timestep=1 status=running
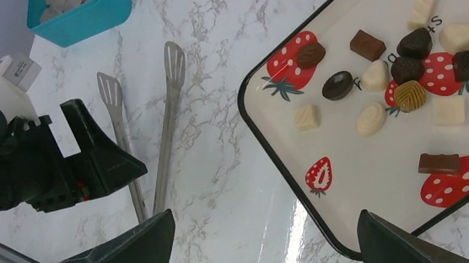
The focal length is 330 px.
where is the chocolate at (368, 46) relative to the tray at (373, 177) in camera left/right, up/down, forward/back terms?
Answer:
Left: 0 inches, up: 6 inches, forward: 0 inches
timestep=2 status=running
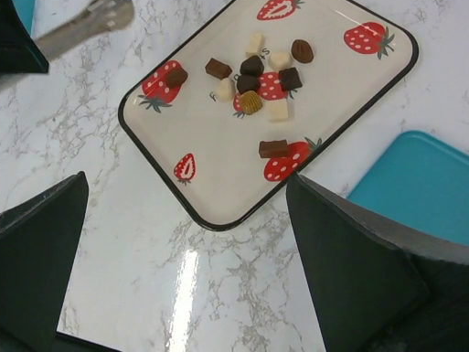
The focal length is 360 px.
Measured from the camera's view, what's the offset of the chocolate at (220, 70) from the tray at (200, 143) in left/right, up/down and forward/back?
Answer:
Right: 1 inch, up: 4 inches, forward: 1 inch
